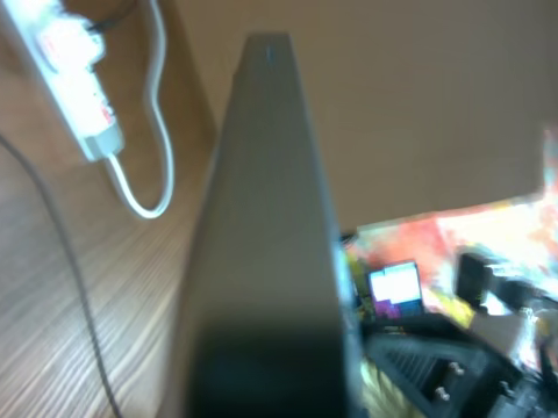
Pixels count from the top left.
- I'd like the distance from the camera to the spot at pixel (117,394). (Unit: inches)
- about 2.3 inches
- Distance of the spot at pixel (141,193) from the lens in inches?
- about 20.5 inches
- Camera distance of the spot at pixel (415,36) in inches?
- about 27.5 inches
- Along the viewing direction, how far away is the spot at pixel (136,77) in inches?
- about 22.2 inches
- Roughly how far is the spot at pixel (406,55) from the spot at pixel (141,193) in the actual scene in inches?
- about 21.4 inches
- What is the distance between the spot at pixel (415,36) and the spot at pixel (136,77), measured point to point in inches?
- about 19.7 inches
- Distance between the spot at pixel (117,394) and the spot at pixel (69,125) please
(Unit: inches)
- about 16.9 inches
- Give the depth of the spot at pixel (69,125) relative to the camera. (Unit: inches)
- about 16.2 inches
